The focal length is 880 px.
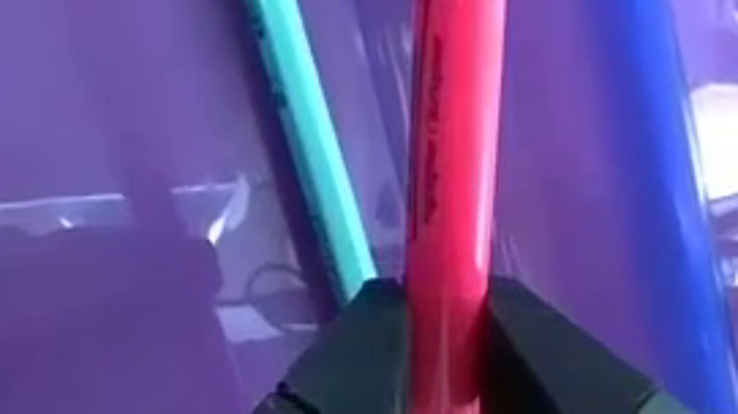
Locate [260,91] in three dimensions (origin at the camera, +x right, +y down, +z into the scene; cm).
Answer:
(-1.8, -1.9, 14.4)

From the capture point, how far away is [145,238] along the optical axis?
0.437ft

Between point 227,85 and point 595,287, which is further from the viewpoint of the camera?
point 595,287

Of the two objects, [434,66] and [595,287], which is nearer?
[434,66]

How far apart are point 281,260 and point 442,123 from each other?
6.2cm

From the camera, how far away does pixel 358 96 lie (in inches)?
6.04

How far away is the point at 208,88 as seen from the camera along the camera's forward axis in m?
0.14

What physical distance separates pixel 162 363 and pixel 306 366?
62mm

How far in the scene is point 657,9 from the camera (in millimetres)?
198

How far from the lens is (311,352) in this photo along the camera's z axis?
3.25 inches

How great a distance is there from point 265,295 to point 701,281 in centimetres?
11.4

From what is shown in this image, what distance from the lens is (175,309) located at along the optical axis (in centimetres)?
13.6

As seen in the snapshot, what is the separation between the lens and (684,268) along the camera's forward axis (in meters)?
0.20

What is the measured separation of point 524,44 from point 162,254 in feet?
0.28

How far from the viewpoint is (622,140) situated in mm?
192

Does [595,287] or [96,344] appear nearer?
[96,344]

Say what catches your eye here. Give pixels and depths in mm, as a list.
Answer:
- teal pencil (287, 1): 137 mm
- pink marker (456, 55): 89 mm

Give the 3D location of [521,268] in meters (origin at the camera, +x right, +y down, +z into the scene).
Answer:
(0.030, 0.012, 0.176)
